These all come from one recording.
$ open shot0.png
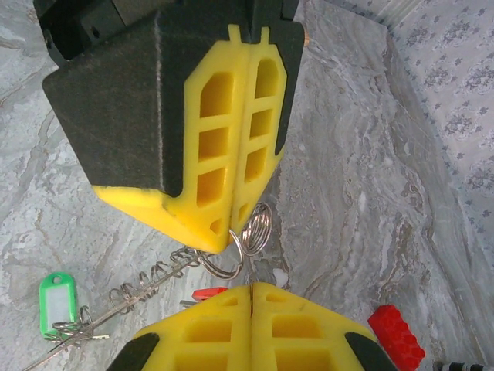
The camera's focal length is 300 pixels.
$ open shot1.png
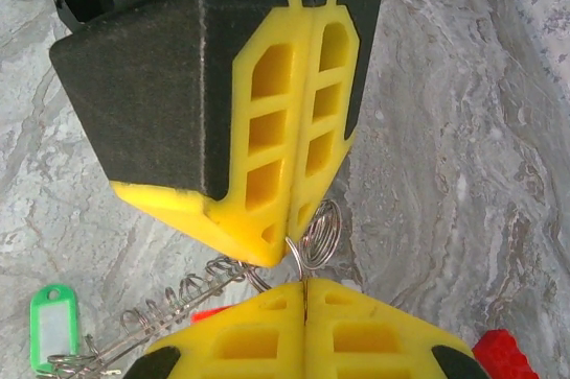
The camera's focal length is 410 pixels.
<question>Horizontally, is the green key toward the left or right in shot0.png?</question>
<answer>left</answer>
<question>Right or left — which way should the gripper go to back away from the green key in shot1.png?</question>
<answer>right</answer>
